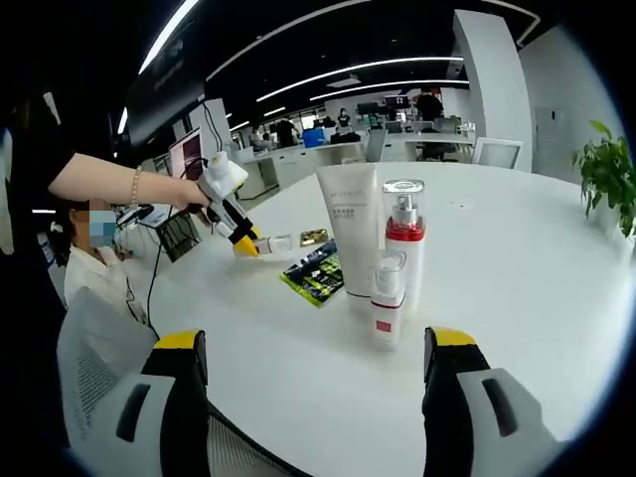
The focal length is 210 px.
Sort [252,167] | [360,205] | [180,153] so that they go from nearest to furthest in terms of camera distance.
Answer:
[360,205]
[180,153]
[252,167]

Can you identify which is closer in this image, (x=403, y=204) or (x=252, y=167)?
(x=403, y=204)

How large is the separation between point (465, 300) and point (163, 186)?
1.733 ft

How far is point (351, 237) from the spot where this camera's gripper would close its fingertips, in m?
0.108

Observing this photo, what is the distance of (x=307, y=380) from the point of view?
196mm

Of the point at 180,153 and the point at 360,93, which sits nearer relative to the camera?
the point at 180,153

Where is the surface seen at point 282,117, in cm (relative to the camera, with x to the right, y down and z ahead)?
(-90.5, -338.0, 508.8)

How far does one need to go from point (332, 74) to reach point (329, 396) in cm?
563.9

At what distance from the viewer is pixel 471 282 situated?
9.72 inches

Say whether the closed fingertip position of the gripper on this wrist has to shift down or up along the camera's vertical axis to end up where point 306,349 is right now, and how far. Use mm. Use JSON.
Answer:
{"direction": "down", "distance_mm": 80}

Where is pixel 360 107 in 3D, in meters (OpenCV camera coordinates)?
(1.189, -3.487, 4.687)

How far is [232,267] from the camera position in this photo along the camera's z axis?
44.5 centimetres

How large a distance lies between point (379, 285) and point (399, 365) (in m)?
0.109

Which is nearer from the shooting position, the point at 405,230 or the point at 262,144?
the point at 405,230

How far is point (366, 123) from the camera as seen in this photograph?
483.3 centimetres

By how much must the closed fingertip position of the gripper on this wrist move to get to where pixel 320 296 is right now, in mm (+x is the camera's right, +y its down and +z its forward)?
(-4, 31, 182)

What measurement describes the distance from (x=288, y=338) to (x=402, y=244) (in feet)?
0.610

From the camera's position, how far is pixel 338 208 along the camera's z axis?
207 millimetres

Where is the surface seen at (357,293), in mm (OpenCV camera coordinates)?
(52, 68, 252)

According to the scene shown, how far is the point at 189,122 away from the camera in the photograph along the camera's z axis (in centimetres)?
67.5

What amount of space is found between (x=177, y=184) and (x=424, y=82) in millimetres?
6619

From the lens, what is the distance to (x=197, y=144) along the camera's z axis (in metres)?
0.628

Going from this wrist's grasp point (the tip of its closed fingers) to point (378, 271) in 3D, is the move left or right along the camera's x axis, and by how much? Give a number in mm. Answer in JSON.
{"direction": "right", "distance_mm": 38}

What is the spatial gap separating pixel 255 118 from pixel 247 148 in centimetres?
201.8

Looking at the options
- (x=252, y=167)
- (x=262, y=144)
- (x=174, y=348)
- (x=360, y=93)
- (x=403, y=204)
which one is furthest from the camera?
(x=360, y=93)

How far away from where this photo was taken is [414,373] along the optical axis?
17.0 cm

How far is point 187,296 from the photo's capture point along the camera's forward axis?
0.378 meters
